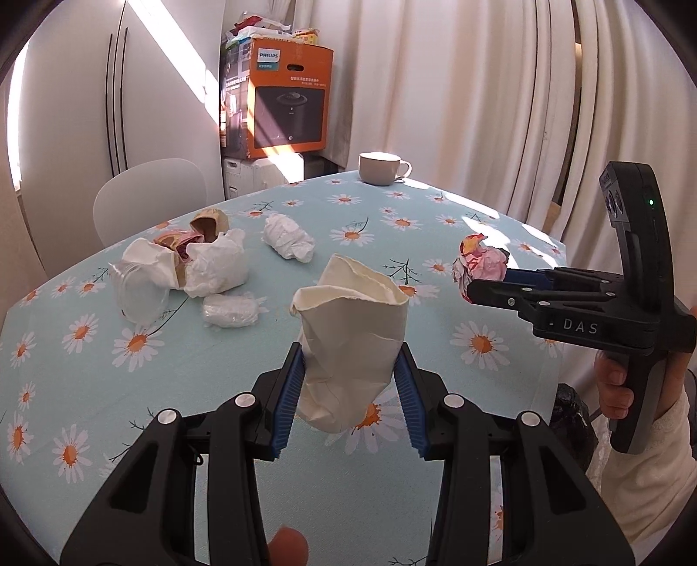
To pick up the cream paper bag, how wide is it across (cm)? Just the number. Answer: 4.3
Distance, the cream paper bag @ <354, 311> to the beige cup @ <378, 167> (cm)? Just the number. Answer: 55.2
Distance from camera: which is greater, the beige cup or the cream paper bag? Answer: beige cup
